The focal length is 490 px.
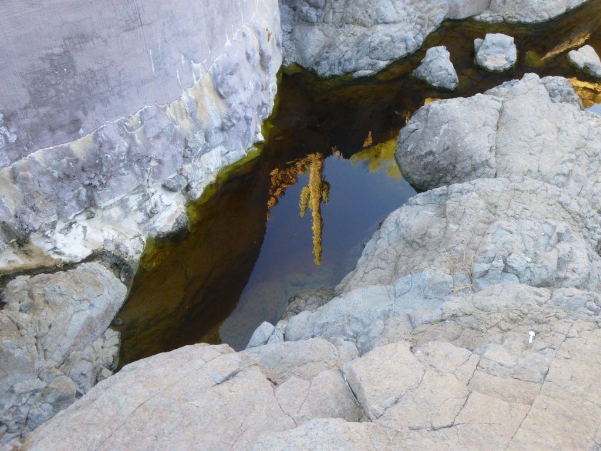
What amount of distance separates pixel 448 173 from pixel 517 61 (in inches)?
226

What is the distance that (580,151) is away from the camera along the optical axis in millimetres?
8742

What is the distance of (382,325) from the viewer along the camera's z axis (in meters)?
6.02

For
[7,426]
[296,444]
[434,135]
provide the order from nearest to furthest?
[296,444]
[7,426]
[434,135]

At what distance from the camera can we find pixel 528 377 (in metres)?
4.34

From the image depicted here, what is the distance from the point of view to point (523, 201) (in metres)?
7.24

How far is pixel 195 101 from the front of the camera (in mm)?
8531

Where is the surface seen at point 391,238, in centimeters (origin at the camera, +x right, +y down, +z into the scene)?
(147, 21, 796)

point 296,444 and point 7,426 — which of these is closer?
point 296,444

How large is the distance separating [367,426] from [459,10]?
1303cm

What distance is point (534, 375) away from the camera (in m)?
4.34

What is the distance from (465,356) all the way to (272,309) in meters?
4.00

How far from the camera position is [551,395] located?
162 inches

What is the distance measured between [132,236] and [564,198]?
22.5 ft

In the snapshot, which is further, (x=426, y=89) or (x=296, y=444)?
(x=426, y=89)

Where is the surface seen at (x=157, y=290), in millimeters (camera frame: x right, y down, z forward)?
(-2370, 1076, 8195)

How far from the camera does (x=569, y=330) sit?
4836 mm

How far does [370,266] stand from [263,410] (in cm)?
373

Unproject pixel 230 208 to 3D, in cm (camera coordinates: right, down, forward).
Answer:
(-136, -33, 965)

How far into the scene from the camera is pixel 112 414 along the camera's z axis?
14.2 feet

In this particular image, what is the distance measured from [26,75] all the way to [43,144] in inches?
36.9

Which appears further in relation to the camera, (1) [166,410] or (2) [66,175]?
(2) [66,175]

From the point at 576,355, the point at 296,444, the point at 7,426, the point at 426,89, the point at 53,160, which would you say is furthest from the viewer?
the point at 426,89
